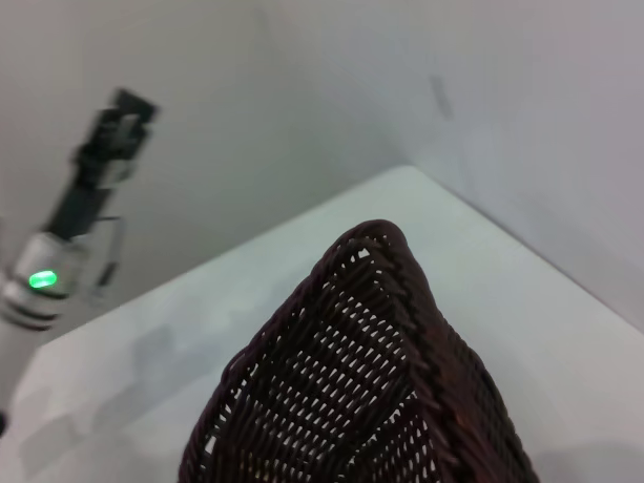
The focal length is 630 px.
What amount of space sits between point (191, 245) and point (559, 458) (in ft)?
2.72

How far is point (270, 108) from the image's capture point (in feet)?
3.78

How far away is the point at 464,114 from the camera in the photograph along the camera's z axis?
2.224 ft

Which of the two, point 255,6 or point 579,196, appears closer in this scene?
point 579,196

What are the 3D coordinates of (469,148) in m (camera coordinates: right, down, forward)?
(0.164, -0.104, 0.711)

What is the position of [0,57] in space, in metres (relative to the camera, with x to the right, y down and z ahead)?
(-0.458, -0.263, 0.921)

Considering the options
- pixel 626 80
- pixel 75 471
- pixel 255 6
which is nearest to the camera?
pixel 626 80

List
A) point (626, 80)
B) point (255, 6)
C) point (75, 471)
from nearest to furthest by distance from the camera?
point (626, 80)
point (75, 471)
point (255, 6)

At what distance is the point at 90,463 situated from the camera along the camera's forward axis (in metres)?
0.66

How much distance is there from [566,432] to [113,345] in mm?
565

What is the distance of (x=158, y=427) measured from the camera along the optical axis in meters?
0.67

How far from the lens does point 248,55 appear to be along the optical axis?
3.608 feet

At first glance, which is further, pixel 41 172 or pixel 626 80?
pixel 41 172

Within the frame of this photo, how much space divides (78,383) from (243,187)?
19.71 inches

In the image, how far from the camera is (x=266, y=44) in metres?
1.10

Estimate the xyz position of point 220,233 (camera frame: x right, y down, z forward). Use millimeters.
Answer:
(-191, -15, 1195)

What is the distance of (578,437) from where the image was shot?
48.7 centimetres

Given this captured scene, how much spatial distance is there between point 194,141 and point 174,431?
0.58m

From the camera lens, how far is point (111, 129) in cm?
57.2

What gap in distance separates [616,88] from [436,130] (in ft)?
1.13

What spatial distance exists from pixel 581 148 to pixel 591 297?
157mm

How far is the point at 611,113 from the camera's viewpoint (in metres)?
0.46

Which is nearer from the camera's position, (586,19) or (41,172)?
(586,19)
